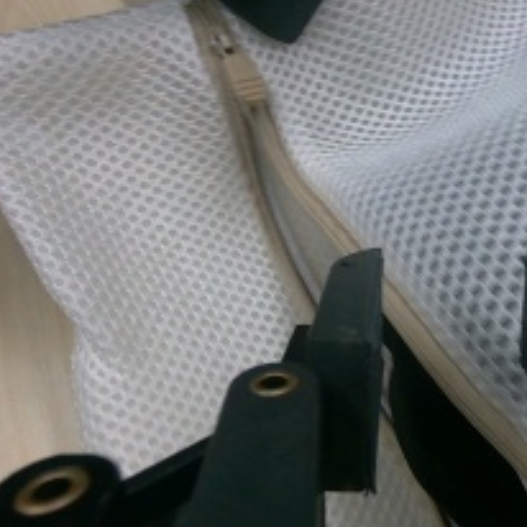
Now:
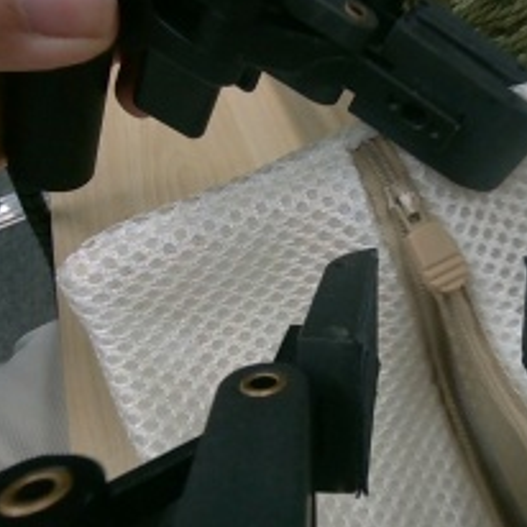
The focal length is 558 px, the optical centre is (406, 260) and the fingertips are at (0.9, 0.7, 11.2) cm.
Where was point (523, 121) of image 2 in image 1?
out of view
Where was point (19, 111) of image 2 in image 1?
out of view
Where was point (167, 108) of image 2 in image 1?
out of view
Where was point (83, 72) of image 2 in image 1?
out of view
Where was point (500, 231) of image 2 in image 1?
[295, 72]
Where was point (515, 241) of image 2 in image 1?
[306, 80]
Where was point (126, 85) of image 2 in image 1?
out of view
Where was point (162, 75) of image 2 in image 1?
out of view
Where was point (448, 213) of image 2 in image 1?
[257, 56]
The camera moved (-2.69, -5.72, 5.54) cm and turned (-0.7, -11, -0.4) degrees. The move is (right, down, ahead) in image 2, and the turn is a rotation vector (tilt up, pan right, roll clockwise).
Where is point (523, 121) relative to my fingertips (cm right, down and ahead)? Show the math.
Same point in image 1: out of view, so can't triangulate
Estimated depth ~ 11.9 cm
Right of the camera = (x - centre x) * depth / focal length = (523 - 406) * 11.9 / 558 = 2.5 cm
Down from the camera = (y - centre y) * depth / focal length = (121 - 260) * 11.9 / 558 = -3.0 cm
From the fingertips = (right, down, depth) - fingertips = (2.5, -3.0, 11.9) - (0.9, 0.7, 11.2) = (1.6, -3.7, 0.7) cm
Between the fingers? no
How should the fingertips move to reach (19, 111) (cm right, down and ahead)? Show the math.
Same point in image 1: out of view, so can't triangulate
Estimated depth ~ 14.8 cm
Right of the camera = (x - centre x) * depth / focal length = (19 - 406) * 14.8 / 558 = -10.3 cm
Down from the camera = (y - centre y) * depth / focal length = (111 - 260) * 14.8 / 558 = -4.0 cm
From the fingertips = (right, down, depth) - fingertips = (-10.3, -4.0, 14.8) - (0.9, 0.7, 11.2) = (-11.2, -4.7, 3.6) cm
Between the fingers? no
